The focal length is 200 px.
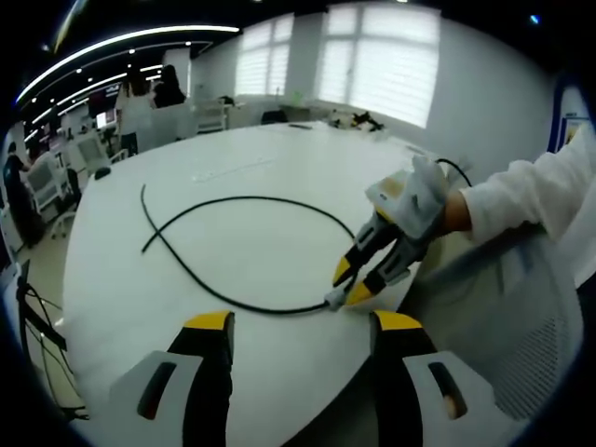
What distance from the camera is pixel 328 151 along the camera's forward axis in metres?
0.862

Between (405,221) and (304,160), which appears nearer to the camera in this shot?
(405,221)

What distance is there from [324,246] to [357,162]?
1.841 ft

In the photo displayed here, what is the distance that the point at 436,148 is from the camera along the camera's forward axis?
5.517 ft

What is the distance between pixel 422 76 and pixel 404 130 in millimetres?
720

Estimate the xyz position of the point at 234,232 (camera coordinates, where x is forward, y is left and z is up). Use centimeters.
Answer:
(36.7, 12.8, -1.3)

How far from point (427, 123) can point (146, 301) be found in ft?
8.081

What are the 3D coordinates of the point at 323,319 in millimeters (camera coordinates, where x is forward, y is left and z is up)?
(248, -31, -129)

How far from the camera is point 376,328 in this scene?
8.8 cm

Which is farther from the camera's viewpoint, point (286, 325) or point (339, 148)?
point (339, 148)

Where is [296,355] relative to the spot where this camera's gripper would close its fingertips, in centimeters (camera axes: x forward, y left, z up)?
(8.9, 0.8, -10.0)

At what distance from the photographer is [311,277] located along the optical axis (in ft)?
0.999

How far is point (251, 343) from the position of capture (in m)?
0.210

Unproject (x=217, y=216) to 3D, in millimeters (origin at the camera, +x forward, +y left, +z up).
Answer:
(399, 179, 20)

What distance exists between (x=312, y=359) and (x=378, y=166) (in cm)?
80.6

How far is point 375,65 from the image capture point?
1.612m

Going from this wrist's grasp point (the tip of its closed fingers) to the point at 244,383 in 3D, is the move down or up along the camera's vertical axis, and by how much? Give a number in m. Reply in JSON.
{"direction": "down", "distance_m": 0.122}

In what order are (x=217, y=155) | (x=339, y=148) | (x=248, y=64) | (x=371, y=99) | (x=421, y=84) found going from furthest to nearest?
(x=248, y=64)
(x=371, y=99)
(x=421, y=84)
(x=339, y=148)
(x=217, y=155)

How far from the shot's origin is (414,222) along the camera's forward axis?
16.5 centimetres

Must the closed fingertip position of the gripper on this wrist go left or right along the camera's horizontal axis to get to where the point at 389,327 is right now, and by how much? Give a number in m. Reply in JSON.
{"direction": "right", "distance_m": 0.042}

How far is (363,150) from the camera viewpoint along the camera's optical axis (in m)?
0.981

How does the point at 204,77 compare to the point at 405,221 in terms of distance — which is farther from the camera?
the point at 204,77

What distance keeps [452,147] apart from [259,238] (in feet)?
7.390

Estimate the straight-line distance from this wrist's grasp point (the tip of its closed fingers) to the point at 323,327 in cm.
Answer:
14.8

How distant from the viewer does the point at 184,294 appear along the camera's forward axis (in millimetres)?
245

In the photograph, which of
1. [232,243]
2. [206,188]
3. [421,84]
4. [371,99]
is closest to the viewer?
[232,243]

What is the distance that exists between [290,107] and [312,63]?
0.776 metres
